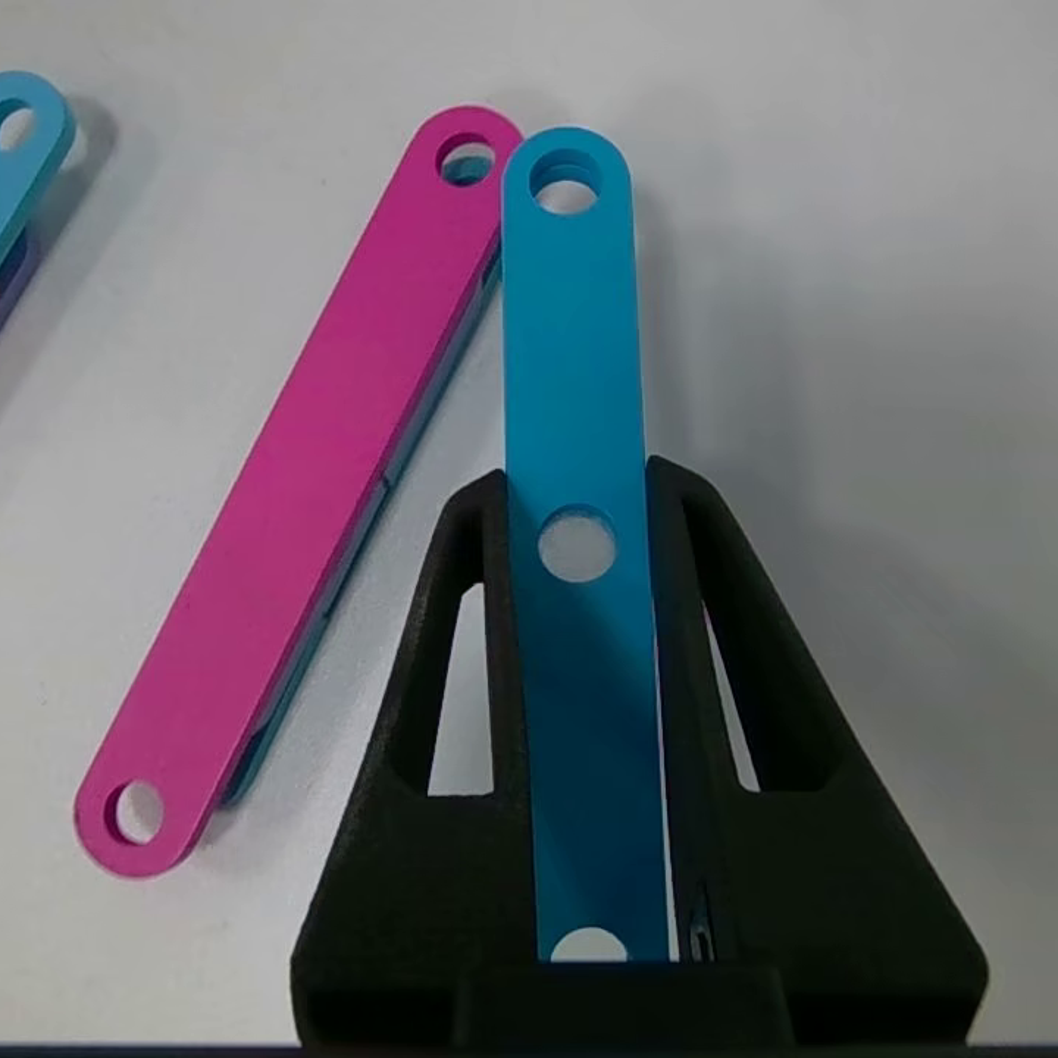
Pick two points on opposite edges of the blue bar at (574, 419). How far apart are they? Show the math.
Physical span: about 10.6 cm
Edge pixels: (559, 128), (601, 926)
Span in the image = sqrt((601 - 559)^2 + (926 - 128)^2) = 799 px
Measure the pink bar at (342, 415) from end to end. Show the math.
Physical span: about 12.9 cm
Edge pixels: (110, 870), (497, 115)
Span in the image = sqrt((497 - 110)^2 + (870 - 115)^2) = 848 px
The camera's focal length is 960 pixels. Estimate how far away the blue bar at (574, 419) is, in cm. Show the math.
Depth = focal length * physical span / span in the image = 960 * 10.6 / 799 = 12.7 cm
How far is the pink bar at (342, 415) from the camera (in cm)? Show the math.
Depth = focal length * physical span / span in the image = 960 * 12.9 / 848 = 14.6 cm
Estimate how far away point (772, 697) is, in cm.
9.8
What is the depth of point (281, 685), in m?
0.146
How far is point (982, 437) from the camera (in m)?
0.145
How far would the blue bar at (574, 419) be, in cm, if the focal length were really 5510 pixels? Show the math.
Depth = focal length * physical span / span in the image = 5510 * 10.6 / 799 = 73.1 cm
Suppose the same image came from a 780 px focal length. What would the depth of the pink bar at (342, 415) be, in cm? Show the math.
Depth = focal length * physical span / span in the image = 780 * 12.9 / 848 = 11.9 cm
